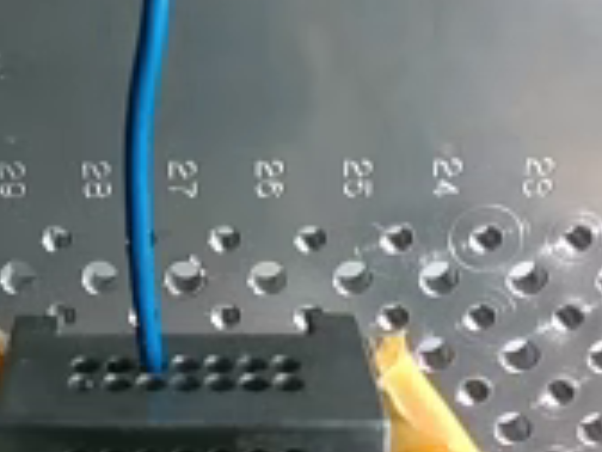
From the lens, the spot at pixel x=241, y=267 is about 0.26 meters away.
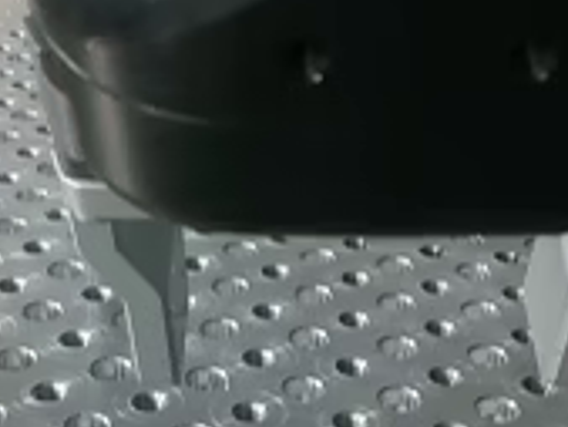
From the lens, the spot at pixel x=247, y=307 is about 0.24 meters away.
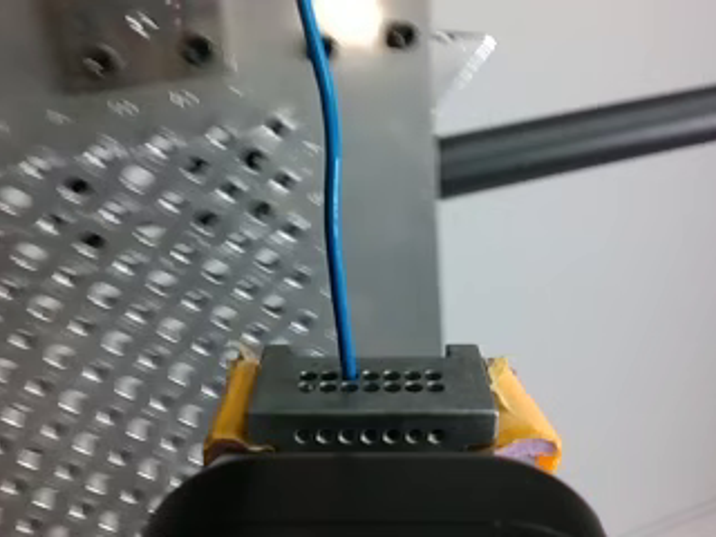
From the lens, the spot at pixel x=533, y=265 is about 1.13 meters away.
